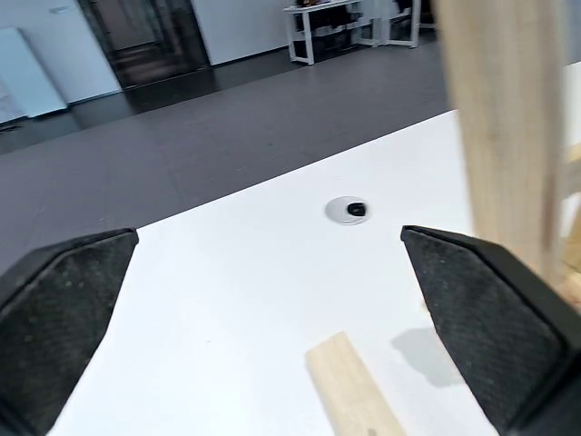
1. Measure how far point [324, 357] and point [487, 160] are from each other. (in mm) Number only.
179
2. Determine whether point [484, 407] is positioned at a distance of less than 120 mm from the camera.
Yes.
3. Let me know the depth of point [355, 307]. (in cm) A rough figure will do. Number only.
26
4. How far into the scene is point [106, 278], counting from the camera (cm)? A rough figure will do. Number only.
8
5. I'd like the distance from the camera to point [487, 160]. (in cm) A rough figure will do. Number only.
12
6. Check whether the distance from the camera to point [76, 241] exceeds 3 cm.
Yes.
